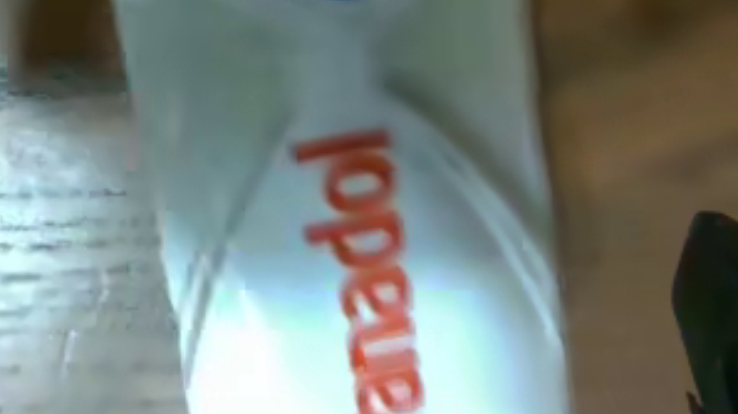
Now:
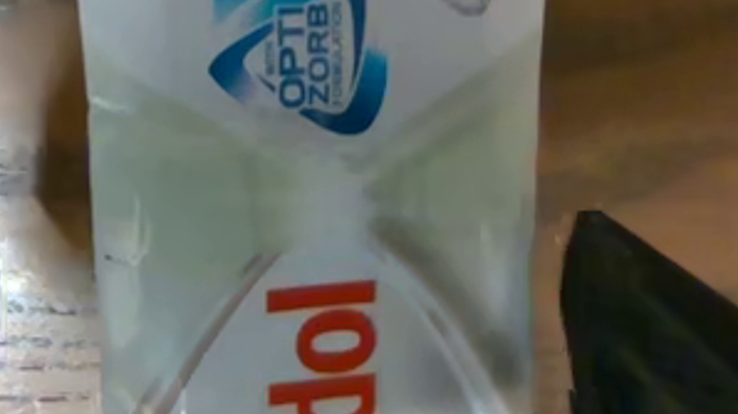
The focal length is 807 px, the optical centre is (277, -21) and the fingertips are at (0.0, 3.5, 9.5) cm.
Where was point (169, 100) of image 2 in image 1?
out of view
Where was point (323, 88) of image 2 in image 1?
out of view
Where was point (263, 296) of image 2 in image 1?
[287, 149]
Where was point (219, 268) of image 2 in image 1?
[247, 132]
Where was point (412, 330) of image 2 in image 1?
[427, 169]
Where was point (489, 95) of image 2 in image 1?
out of view
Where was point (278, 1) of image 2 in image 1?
out of view
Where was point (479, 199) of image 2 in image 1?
[473, 44]
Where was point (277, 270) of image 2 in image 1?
[296, 126]
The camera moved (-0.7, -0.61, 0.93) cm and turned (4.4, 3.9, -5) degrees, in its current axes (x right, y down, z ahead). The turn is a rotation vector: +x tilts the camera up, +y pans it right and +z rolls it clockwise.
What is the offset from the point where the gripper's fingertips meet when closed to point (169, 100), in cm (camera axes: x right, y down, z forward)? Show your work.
In image 1: out of view, so can't triangulate
Depth ≈ 7.6 cm
Right of the camera = (x - centre x) * depth / focal length = (169 - 277) * 7.6 / 807 = -1.0 cm
Down from the camera = (y - centre y) * depth / focal length = (100 - (-21)) * 7.6 / 807 = 1.1 cm
From the fingertips = (right, down, depth) - fingertips = (-1.0, 1.1, 7.6) - (0.0, 3.5, 9.5) = (-1.0, -2.4, -1.9) cm
Between the fingers? no
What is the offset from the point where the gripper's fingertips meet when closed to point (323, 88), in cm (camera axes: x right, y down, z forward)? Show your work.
In image 1: out of view, so can't triangulate
Depth ≈ 7.7 cm
Right of the camera = (x - centre x) * depth / focal length = (323 - 277) * 7.7 / 807 = 0.4 cm
Down from the camera = (y - centre y) * depth / focal length = (88 - (-21)) * 7.7 / 807 = 1.0 cm
From the fingertips = (right, down, depth) - fingertips = (0.4, 1.0, 7.7) - (0.0, 3.5, 9.5) = (0.4, -2.5, -1.8) cm
Between the fingers? no
